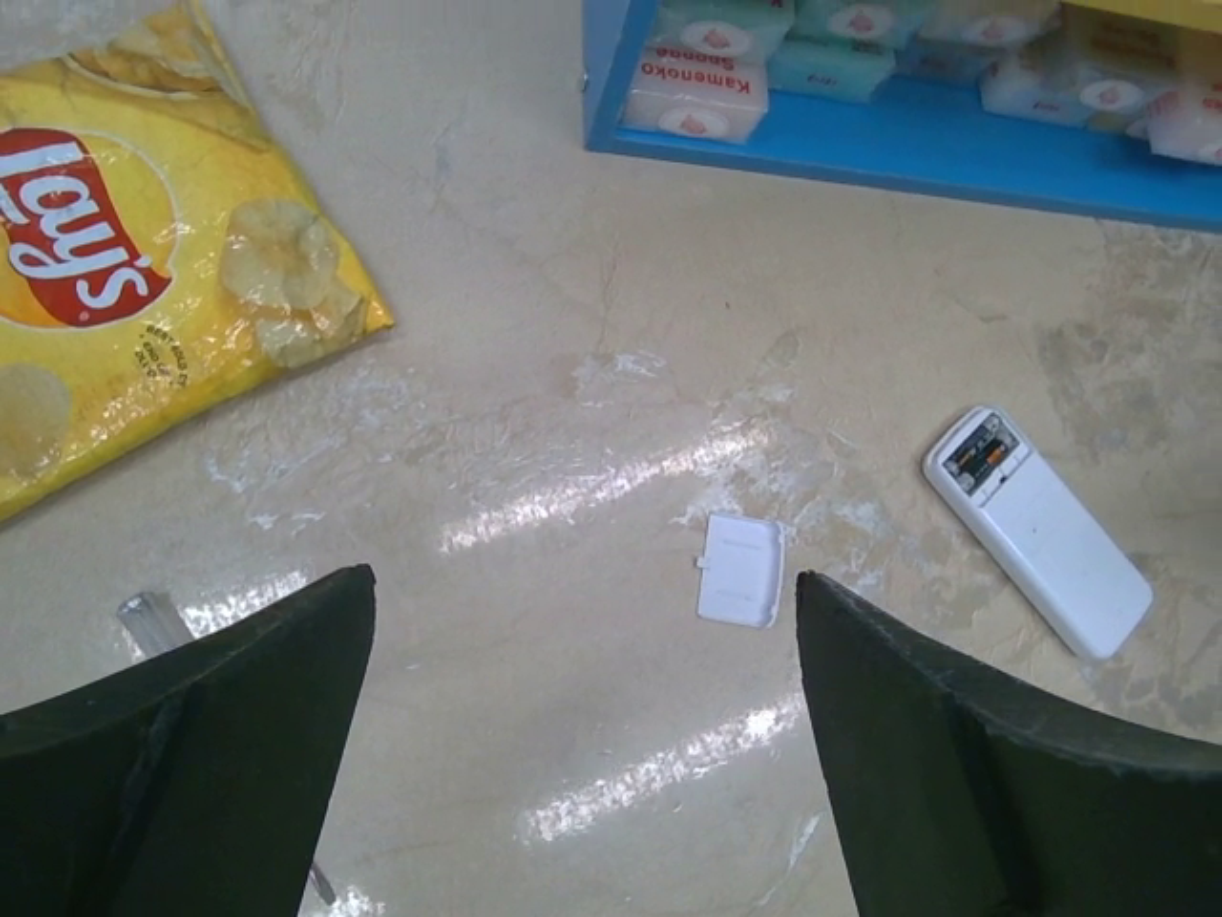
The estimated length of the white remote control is 0.134 meters.
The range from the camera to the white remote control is 0.370 meters.
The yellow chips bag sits 0.287 meters from the camera.
